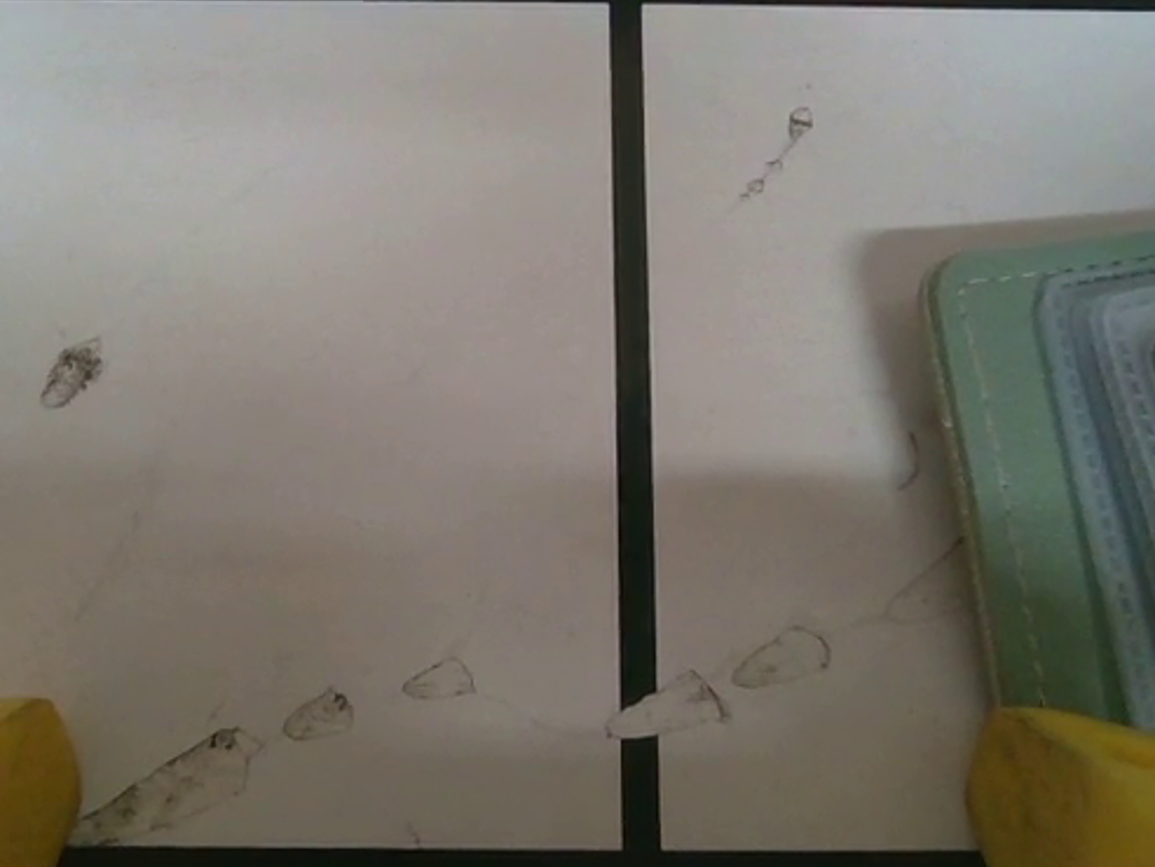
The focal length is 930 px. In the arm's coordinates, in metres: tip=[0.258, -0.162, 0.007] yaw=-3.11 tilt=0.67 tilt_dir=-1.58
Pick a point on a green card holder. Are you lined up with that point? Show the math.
Green card holder: pixel (1046, 640)
Spot straight below the gripper: (521, 747)
Gap right in the picture ≈ 0.053 m
Gap up in the picture ≈ 0.011 m
Picture right, in the arm's axes = (cos(yaw), sin(yaw)) = (cos(-3.11), sin(-3.11)) = (-1.000, -0.032)
Picture up, in the arm's axes = (-sin(yaw), cos(yaw)) = (0.032, -1.000)
Move = gap right × picture right + gap up × picture up = 0.053 × (-1.000, -0.032) + 0.011 × (0.032, -1.000) = (-0.053, -0.013) m
Target = tip + move = (0.258, -0.162) + (-0.053, -0.013) = (0.205, -0.175) m
Distance to move = √((-0.053)² + (-0.013)²) = 0.055 m
Lined up (within 0.02 m)? 0.055 ≥ 0.02, so no
